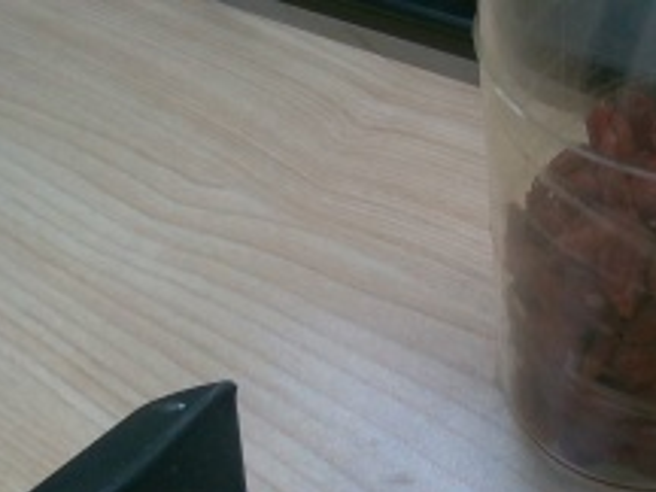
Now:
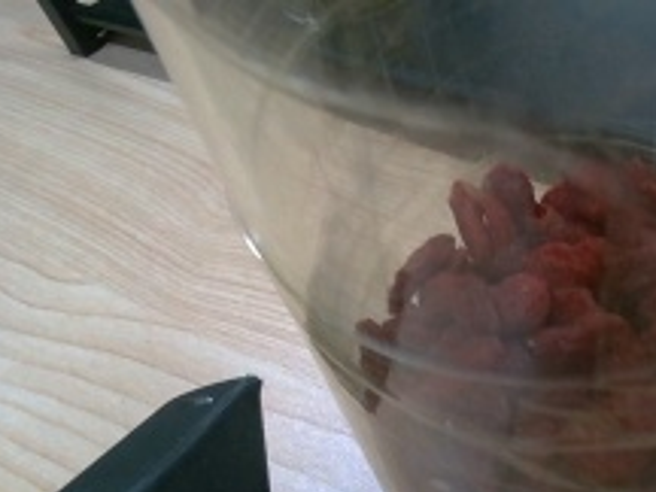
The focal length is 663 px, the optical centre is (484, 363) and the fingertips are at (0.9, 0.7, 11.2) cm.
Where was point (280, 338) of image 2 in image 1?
[397, 245]
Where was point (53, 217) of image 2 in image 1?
[193, 131]
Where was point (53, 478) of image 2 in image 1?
[205, 338]
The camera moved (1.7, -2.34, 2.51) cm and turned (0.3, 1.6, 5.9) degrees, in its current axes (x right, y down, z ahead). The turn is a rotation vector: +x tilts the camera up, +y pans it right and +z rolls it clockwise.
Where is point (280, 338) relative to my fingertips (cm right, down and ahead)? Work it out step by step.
Same point in image 1: (397, 245)
Lens distortion: small
Corrected for the turn = (397, 245) rotated by (-0.3, -1.6, -5.9) degrees = (367, 259)
Parallax in x = 367 - 280 = 87 px
Pixels from centre = 367 - 484 = -117 px
Depth = (focal length * move right - pixels from centre * move ahead) / parallax = (663 * 1.7 - (-117) * 2.51) / 87 = (1127.1 - (-293.67)) / 87 = 1420.77 / 87 = 16.3 cm
Right of the camera = (x - centre x) * depth / focal length = (280 - 484) * 16.3 / 663 = -5.0 cm
Down from the camera = (y - centre y) * depth / focal length = (338 - 363) * 16.3 / 663 = -0.6 cm
Offset = (right, down, depth) - fingertips = (-5.0, -0.6, 16.3) - (0.9, 0.7, 11.2) = (-5.9, -1.3, 5.1) cm
Between the fingers? no
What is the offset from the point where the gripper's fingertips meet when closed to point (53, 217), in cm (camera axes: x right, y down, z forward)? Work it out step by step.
Same point in image 1: (193, 131)
Lens distortion: small
Corrected for the turn = (193, 131) rotated by (-0.3, -1.6, -5.9) degrees = (149, 164)
Parallax in x = 149 - 53 = 96 px
Pixels from centre = 149 - 484 = -335 px
Depth = (focal length * move right - pixels from centre * move ahead) / parallax = (663 * 1.7 - (-335) * 2.51) / 96 = (1127.1 - (-840.85)) / 96 = 1967.95 / 96 = 20.5 cm
Right of the camera: about -13.5 cm
Down from the camera: about -4.6 cm
Offset = (right, down, depth) - fingertips = (-13.5, -4.6, 20.5) - (0.9, 0.7, 11.2) = (-14.4, -5.3, 9.3) cm
Between the fingers? no
